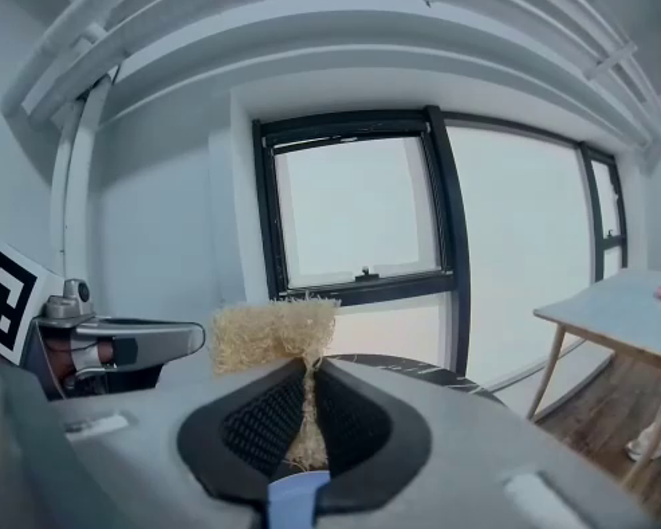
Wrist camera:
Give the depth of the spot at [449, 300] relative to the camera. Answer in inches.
About 38.6 in.
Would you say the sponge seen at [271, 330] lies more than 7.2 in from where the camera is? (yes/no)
No.
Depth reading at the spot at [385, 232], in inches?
Depth: 39.4 in.
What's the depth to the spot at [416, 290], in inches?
37.4 in or so.
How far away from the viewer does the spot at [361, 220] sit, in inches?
Close to 39.0 in.
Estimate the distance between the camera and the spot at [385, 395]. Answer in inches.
The camera is 2.8 in from the spot at [385, 395].
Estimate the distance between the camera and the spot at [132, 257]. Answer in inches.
Around 23.7 in.
